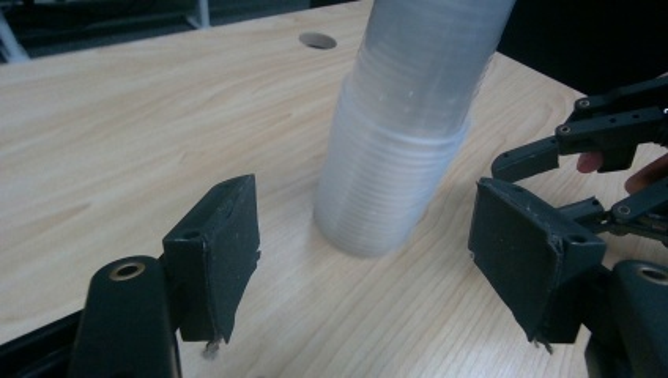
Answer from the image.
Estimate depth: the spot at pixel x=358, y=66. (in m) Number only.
0.158

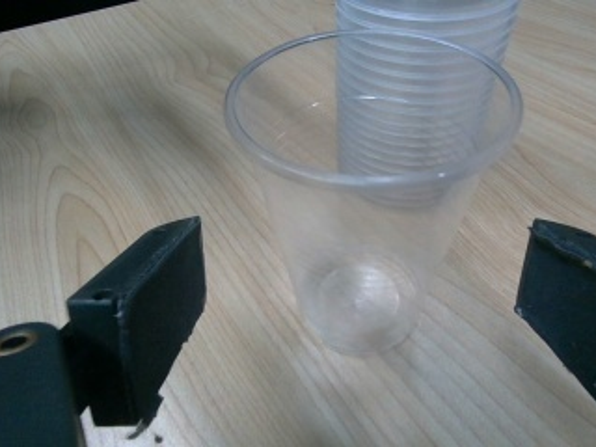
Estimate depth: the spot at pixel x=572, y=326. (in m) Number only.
0.076

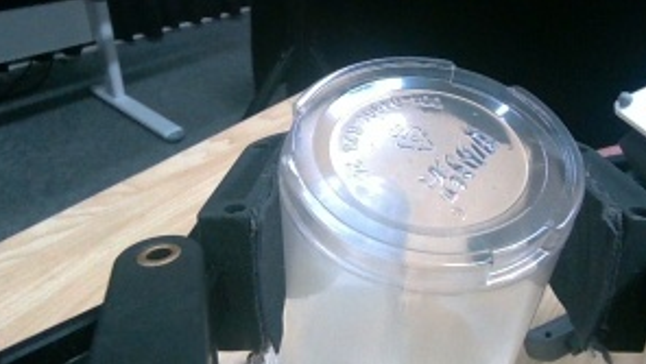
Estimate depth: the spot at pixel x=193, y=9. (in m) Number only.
2.448

